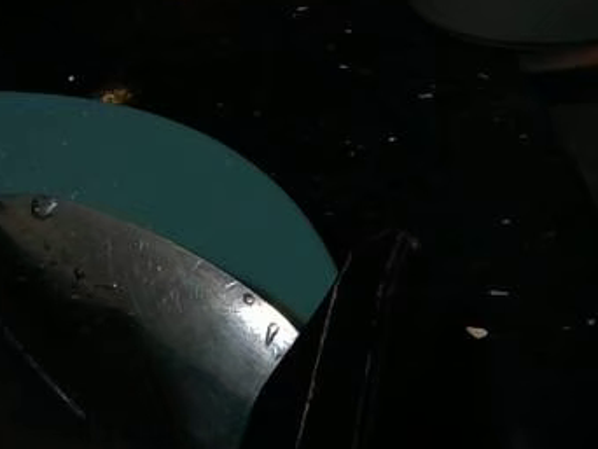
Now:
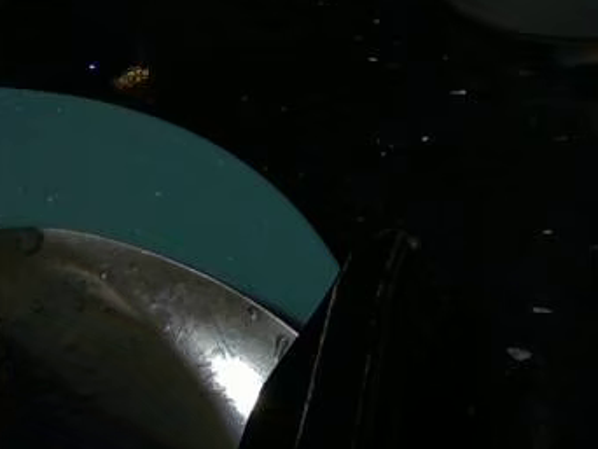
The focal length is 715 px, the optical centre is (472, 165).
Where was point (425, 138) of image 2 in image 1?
[392, 139]
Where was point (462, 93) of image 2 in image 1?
[429, 96]
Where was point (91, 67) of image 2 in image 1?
[71, 78]
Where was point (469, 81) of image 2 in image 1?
[436, 85]
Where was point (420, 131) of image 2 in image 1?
[386, 132]
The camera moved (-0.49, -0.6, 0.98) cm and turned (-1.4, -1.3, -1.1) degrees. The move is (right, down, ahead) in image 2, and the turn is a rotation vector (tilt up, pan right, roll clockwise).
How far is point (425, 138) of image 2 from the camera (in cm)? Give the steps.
Same point in image 1: (392, 139)
Lens distortion: small
Without the rotation = (392, 139) rotated by (1.4, 1.3, 1.1) degrees = (409, 120)
Parallax in y = 120 - 138 = -18 px
Pixels from centre = 120 - 165 = -45 px
Depth = (focal length * move down - pixels from centre * move ahead) / parallax = (715 * (-0.6) - (-45) * 0.98) / (-18) = (-429 - (-44.1)) / (-18) = -384.9 / (-18) = 21.4 cm
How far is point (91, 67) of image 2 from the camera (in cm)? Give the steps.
Same point in image 1: (71, 78)
Lens distortion: small
Without the rotation = (71, 78) rotated by (1.4, 1.3, 1.1) degrees = (93, 54)
Parallax in y = 54 - 67 = -13 px
Pixels from centre = 54 - 165 = -111 px
Depth = (focal length * move down - pixels from centre * move ahead) / parallax = (715 * (-0.6) - (-111) * 0.98) / (-13) = (-429 - (-108.78)) / (-13) = -320.22 / (-13) = 24.6 cm
